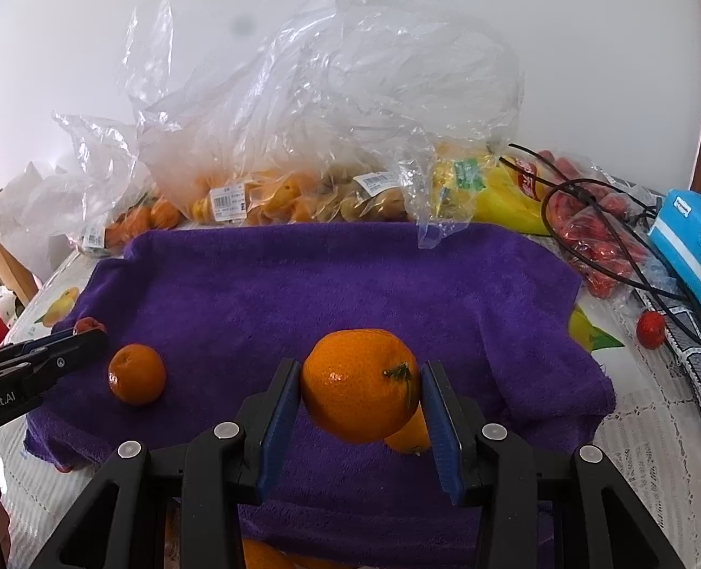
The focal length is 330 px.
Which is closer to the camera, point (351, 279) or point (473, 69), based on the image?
point (473, 69)

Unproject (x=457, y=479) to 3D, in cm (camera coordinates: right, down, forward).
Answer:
(2.5, 4.5, 6.5)

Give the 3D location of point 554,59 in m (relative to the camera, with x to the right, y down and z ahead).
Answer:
(0.235, -0.263, 0.268)

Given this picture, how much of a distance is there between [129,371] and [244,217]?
20.4 centimetres

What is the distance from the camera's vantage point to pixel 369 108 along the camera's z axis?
0.706ft

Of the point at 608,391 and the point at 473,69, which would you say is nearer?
the point at 608,391

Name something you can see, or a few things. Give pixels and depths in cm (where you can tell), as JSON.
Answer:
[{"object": "large tangerine", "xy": [359, 385], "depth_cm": 9.3}, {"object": "stray red fruit", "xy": [651, 328]}, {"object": "lone mandarin", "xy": [137, 374], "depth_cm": 17.0}]

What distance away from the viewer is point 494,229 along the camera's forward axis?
0.23m

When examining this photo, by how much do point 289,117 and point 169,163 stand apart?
11.6 centimetres

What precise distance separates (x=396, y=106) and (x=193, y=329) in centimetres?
22.3

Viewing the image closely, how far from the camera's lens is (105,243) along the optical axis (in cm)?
31.8

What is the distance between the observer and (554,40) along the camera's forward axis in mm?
252

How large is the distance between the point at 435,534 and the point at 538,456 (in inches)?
2.21

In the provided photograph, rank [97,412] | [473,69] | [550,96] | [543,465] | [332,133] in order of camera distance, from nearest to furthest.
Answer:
[543,465] < [473,69] < [97,412] < [332,133] < [550,96]

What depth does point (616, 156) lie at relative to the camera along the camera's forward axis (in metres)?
0.32

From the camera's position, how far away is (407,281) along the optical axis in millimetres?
243

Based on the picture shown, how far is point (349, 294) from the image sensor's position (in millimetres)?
242

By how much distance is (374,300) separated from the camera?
0.23 metres
